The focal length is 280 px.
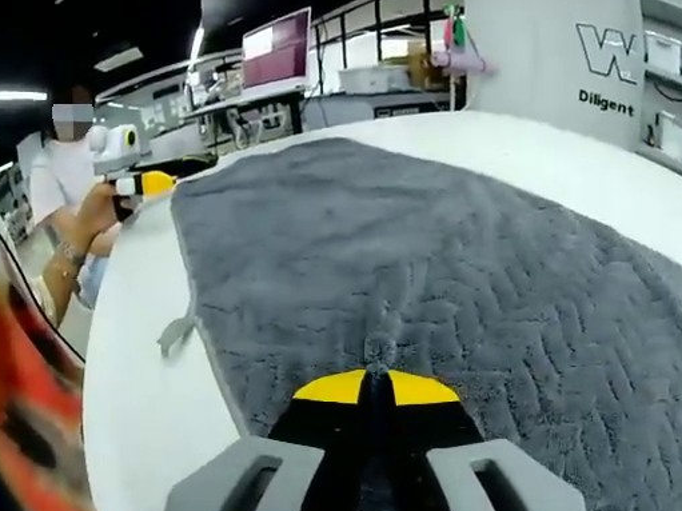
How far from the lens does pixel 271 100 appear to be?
26.47 inches

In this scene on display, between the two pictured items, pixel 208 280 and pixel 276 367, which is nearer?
pixel 276 367

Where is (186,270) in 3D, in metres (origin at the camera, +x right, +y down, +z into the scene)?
(-0.136, 0.014, 0.221)

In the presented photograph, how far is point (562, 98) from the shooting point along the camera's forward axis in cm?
159.1

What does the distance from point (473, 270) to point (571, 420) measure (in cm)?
11.4

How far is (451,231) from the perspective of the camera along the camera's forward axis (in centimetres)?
21.1

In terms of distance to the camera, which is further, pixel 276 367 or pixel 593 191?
pixel 593 191

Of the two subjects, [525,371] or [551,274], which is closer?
[525,371]

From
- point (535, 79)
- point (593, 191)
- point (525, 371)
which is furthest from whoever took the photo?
point (535, 79)

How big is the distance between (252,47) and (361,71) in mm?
1600

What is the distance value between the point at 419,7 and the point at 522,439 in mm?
4607

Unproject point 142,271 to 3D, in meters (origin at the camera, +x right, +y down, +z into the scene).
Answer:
(-0.198, 0.018, 0.229)

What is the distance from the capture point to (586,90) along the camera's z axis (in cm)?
136.6

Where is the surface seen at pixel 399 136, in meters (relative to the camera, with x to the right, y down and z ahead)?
(0.119, -0.247, 0.541)

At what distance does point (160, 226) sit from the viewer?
1.029 feet

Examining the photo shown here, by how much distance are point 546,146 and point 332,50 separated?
578.4 centimetres

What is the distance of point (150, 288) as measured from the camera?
20.4cm

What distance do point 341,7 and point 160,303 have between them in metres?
6.041

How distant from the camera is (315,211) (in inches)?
10.64

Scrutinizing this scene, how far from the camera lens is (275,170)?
40.1cm

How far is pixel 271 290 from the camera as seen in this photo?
0.182 m

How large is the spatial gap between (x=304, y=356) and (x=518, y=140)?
0.627m

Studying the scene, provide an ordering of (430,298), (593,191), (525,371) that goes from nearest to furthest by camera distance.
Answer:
(525,371), (430,298), (593,191)
